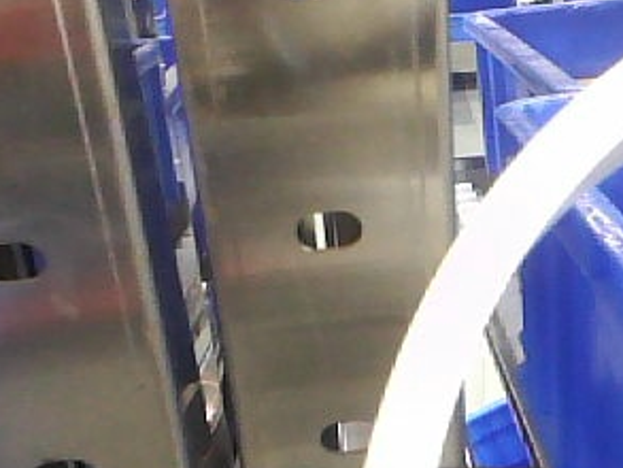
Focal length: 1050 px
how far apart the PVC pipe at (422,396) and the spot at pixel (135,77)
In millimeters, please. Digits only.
109
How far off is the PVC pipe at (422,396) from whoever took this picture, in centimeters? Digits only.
10.4
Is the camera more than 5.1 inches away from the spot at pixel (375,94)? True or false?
true
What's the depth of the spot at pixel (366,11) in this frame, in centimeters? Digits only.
17.7
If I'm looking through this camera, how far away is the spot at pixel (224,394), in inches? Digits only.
8.9
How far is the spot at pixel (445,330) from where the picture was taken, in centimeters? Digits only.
10.8
